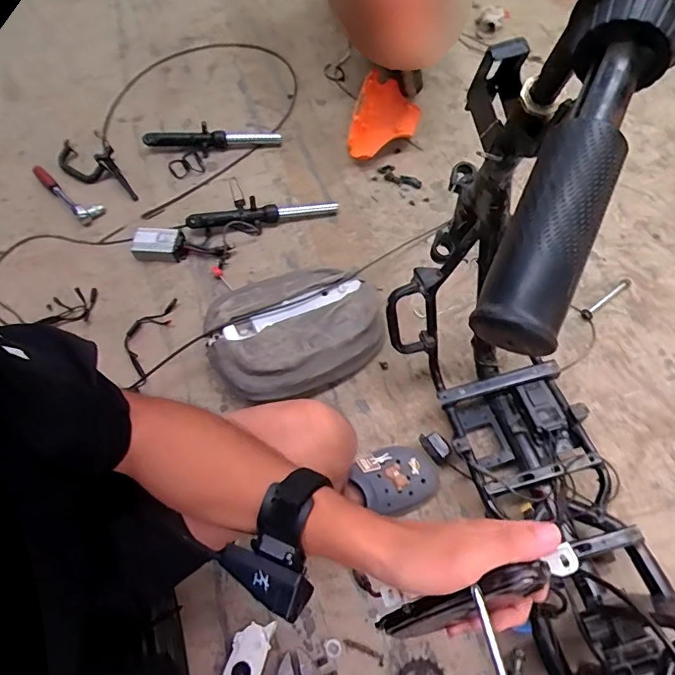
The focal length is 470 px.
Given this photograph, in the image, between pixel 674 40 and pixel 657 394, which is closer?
pixel 674 40

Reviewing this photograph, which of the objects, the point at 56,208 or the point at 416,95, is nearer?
the point at 56,208

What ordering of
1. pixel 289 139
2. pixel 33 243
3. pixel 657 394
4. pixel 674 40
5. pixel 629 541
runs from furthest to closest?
pixel 289 139
pixel 33 243
pixel 657 394
pixel 629 541
pixel 674 40

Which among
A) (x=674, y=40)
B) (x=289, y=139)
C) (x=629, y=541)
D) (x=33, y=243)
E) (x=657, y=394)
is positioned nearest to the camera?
(x=674, y=40)

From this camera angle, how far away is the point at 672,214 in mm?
1131

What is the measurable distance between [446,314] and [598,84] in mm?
792

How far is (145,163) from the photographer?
109.2 centimetres

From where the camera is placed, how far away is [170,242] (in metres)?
0.977

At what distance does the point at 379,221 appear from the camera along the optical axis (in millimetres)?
1089

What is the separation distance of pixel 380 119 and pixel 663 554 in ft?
3.654

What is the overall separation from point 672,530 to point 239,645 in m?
0.738

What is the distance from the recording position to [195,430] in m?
0.371

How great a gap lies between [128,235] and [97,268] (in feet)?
0.321

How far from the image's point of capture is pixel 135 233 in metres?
1.008

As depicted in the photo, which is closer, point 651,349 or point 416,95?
point 651,349

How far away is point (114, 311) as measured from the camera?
94.8cm

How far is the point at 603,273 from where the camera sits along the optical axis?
109.0 cm

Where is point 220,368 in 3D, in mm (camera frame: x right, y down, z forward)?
(-211, 55, 842)

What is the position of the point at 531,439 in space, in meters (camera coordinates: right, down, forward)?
(0.339, 0.177, 0.813)

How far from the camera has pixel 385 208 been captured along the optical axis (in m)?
1.107

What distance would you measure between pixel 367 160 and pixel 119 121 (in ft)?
2.021

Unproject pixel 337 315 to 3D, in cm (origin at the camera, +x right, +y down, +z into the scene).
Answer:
(0.1, -4.3, 90.0)

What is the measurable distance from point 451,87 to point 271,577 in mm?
1309
